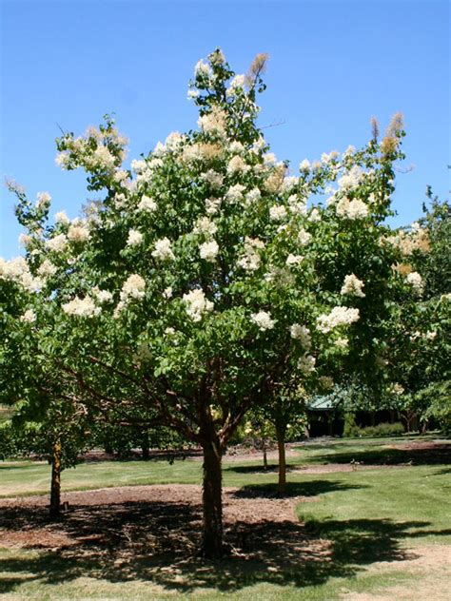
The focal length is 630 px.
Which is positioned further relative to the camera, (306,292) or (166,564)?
(166,564)

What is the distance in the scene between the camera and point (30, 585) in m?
9.57

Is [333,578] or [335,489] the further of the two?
[335,489]

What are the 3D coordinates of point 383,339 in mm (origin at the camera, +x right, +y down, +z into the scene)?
(2423, 589, 9617)

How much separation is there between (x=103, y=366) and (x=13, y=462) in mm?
35140

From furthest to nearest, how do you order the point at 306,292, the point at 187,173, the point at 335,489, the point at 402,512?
the point at 335,489, the point at 402,512, the point at 187,173, the point at 306,292

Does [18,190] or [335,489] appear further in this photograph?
[335,489]

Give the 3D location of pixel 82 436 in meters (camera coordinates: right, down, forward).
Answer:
(-2.74, 2.60, 12.04)

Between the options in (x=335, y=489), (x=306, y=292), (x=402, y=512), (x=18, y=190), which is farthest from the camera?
(x=335, y=489)

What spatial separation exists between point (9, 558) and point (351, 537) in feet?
21.8

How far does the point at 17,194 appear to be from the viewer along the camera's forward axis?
13.2 metres

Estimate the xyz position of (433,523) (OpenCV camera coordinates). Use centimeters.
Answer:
(446, 479, 1350)

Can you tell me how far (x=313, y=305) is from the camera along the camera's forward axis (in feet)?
26.3

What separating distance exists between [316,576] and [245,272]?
478cm

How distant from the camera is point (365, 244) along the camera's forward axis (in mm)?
8742

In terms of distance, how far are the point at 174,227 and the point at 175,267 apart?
1.02 m

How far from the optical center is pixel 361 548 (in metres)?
11.7

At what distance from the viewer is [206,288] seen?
10.0 meters

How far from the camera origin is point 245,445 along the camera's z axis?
129 ft

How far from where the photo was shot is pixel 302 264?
8234mm

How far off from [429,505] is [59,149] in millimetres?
12311

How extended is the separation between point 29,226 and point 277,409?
6.68 m

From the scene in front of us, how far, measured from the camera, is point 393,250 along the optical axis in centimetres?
912
